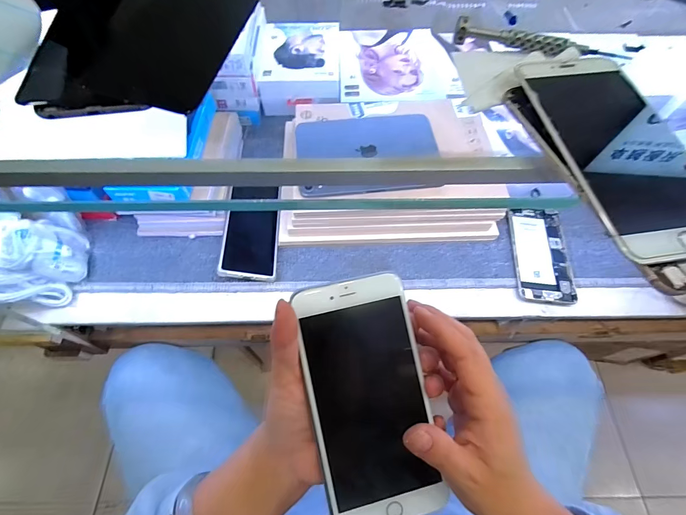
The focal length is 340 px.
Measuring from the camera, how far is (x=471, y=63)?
25.7cm

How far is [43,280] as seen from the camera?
18.01 inches

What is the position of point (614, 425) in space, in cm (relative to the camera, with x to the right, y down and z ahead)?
(77.2, 47.9, 97.8)

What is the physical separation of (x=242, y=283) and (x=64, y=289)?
234mm

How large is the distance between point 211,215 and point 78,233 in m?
0.193

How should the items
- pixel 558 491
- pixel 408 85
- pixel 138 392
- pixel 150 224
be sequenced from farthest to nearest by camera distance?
1. pixel 408 85
2. pixel 150 224
3. pixel 138 392
4. pixel 558 491

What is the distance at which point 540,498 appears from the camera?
0.218m

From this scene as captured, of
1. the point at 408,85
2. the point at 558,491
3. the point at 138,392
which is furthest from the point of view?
the point at 408,85

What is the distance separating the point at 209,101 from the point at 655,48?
829mm

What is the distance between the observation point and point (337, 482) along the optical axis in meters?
0.290

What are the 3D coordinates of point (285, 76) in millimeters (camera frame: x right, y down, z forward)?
(-96, -304, 577)

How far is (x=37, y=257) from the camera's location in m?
0.431

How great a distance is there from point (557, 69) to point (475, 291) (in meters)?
0.294

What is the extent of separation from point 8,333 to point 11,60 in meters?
0.379

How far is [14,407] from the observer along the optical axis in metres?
1.155

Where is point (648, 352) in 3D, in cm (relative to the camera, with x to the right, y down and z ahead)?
(85.3, 26.6, 95.9)

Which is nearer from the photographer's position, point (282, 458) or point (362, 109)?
point (282, 458)

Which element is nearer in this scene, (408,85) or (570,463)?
(570,463)

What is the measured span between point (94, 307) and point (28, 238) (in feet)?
0.376

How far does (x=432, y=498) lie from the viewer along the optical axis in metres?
0.222

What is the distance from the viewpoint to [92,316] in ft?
1.525

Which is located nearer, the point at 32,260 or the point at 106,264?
the point at 32,260

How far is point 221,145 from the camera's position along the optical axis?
51.3cm
